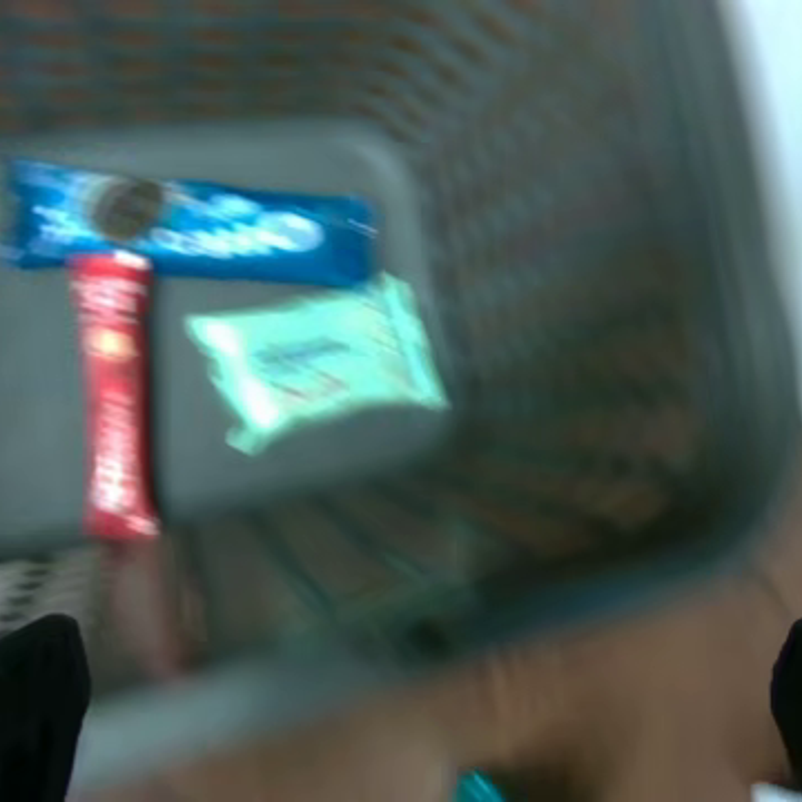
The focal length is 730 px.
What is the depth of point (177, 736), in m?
0.19
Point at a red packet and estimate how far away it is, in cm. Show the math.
Location: (112, 275)
Opposite edges: (109, 255), (121, 540)
Size in pixels = √((121 - 109)² + (540 - 255)²) = 285 px
Real size ≈ 15.6 cm
Distance = focal length · real size / size in pixels = 730 · 15.6 / 285 = 40.0 cm
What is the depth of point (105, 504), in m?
0.39
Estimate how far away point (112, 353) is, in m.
0.40
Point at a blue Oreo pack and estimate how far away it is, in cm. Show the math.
Location: (210, 230)
Opposite edges: (13, 212), (370, 252)
Size in pixels = √((370 - 13)² + (252 - 212)²) = 359 px
Real size ≈ 19.9 cm
Distance = focal length · real size / size in pixels = 730 · 19.9 / 359 = 40.5 cm
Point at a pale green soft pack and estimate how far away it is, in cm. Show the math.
Location: (319, 357)
Opposite edges: (216, 386), (424, 336)
Size in pixels = √((424 - 216)² + (386 - 336)²) = 214 px
Real size ≈ 13.2 cm
Distance = focal length · real size / size in pixels = 730 · 13.2 / 214 = 45.0 cm
